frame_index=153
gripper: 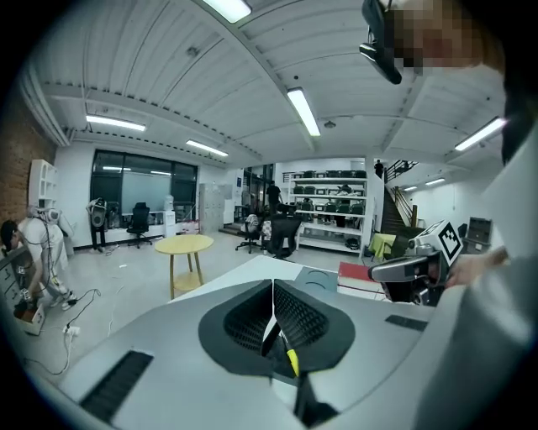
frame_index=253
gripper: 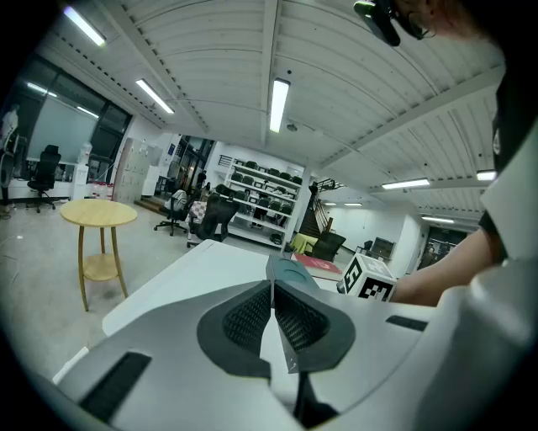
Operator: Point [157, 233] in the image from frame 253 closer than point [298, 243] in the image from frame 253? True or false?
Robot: true
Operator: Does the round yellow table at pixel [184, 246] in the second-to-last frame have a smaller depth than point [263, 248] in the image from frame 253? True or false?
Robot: true
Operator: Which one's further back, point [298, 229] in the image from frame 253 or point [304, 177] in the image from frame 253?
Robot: point [298, 229] in the image from frame 253
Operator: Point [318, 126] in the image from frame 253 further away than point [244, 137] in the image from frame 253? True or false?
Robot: false
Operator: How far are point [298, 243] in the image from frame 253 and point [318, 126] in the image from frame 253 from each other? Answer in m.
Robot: around 2.62 metres
